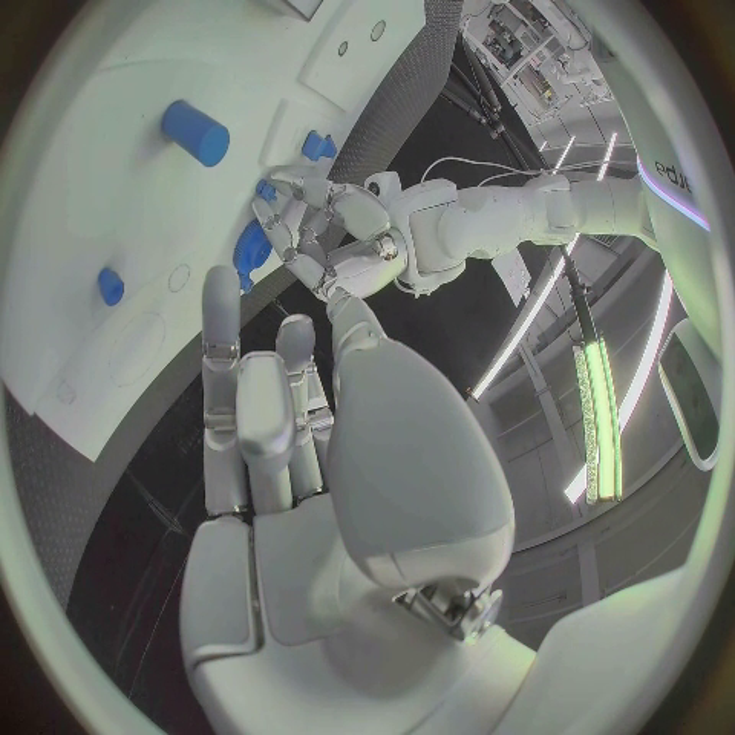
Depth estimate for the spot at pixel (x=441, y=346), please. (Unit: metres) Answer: 1.024
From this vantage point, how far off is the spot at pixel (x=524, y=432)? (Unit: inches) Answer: 89.5
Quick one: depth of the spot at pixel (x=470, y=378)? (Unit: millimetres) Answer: 1086
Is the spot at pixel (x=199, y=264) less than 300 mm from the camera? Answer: yes
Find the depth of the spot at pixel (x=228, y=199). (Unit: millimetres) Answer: 137
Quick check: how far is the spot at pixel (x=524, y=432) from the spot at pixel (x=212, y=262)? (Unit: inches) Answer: 131.4
